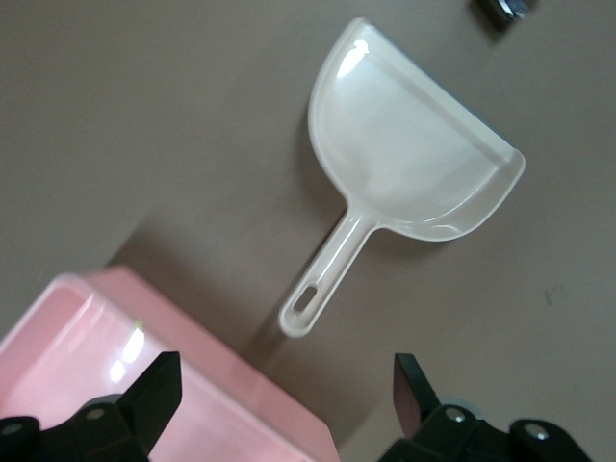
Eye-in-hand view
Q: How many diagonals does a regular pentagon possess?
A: A regular pentagon possesses five diagonals.
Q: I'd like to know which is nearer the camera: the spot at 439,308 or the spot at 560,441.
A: the spot at 560,441
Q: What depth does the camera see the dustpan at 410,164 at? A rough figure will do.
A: 41 centimeters
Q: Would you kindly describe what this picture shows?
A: The picture shows a white dustpan and a glossy pink container on a plain greyish surface, with black gripper fingers visible along the lower edge and a small dark object partly in view at the top.
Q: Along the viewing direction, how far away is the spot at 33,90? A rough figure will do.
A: 37 centimeters
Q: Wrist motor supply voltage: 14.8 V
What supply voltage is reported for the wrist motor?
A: The reported wrist motor supply voltage is 14.8 V.
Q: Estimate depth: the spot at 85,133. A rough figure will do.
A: 38 centimeters
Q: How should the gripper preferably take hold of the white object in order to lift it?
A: It should close its fingers across the narrow handle and lift gently.
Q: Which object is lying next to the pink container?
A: A white dustpan is lying next to the pink container.
